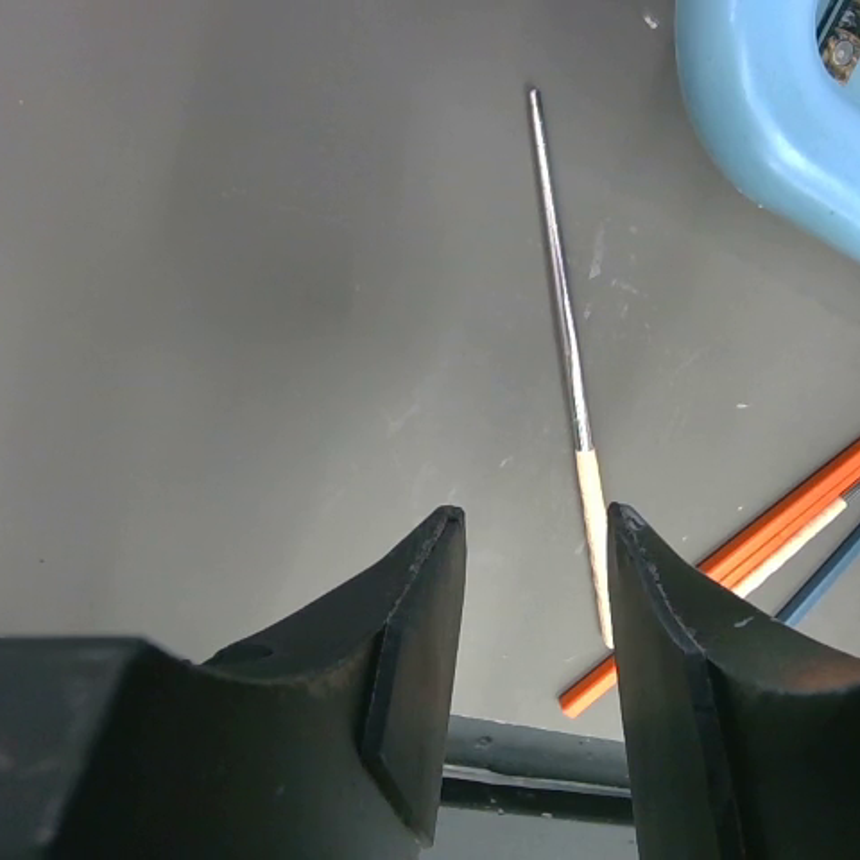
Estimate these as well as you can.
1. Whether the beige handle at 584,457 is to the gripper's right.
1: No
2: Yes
2
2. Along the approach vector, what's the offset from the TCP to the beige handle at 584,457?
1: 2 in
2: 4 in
1
